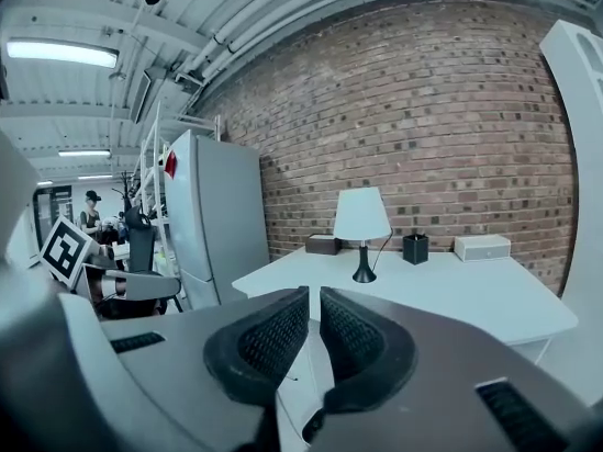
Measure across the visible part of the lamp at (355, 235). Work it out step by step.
Actual size ≈ 18.4 cm
Opposite edges: (334, 235), (387, 235)
Size in pixels = 387 - 334 = 53 px
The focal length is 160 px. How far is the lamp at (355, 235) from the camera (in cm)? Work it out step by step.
Depth = focal length * actual size / size in pixels = 160 * 18.4 / 53 = 55.5 cm
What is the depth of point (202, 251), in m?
0.808
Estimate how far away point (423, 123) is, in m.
0.733
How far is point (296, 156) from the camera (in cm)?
114.3
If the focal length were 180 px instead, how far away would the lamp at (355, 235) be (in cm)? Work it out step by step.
Depth = focal length * actual size / size in pixels = 180 * 18.4 / 53 = 62.5 cm
